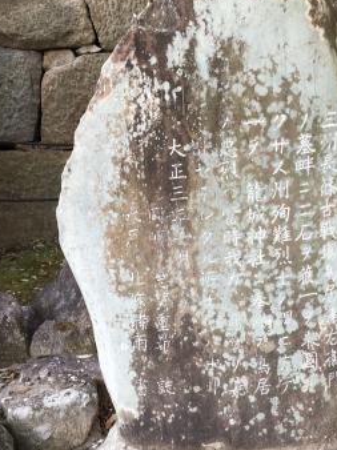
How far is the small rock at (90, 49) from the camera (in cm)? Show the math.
Edges: (75, 52), (101, 48)
Actual span: about 19.5 cm
Apparent span = sqrt((101 - 75)^2 + (52 - 48)^2) = 26 px
Focal length: about 640 px
Depth = focal length * actual span / apparent span = 640 * 19.5 / 26 = 480.0 cm
